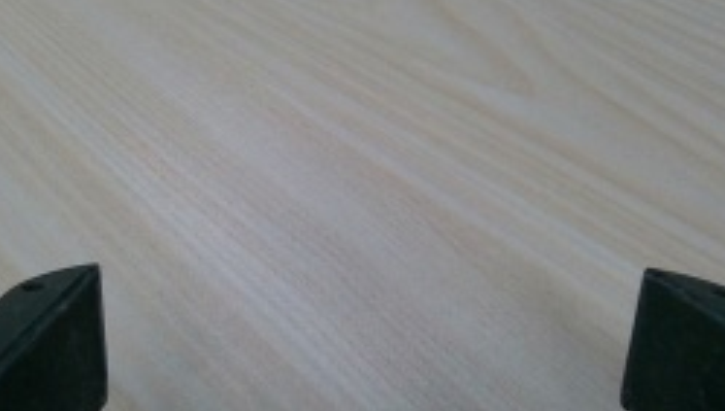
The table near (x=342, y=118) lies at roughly 17.2 centimetres from the camera.
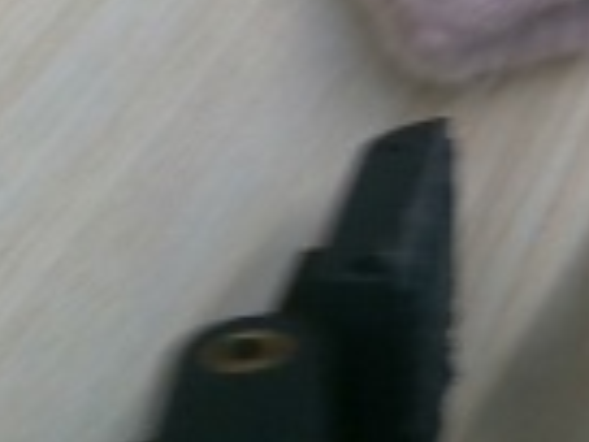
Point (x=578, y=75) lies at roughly 12.4 centimetres from the camera.
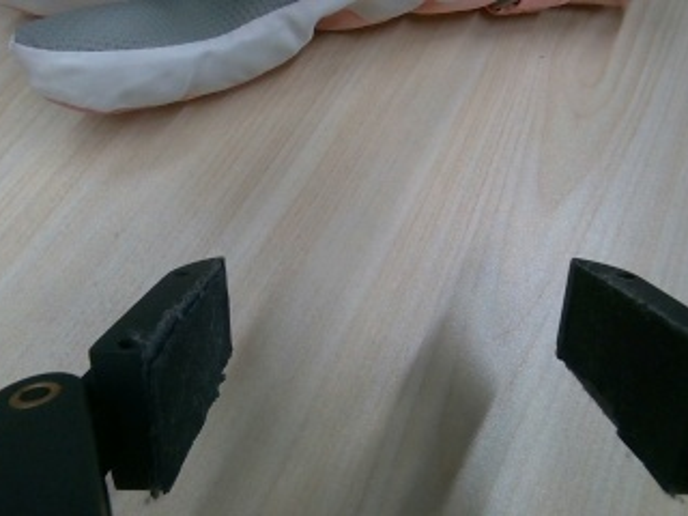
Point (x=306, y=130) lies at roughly 14.1 centimetres from the camera.
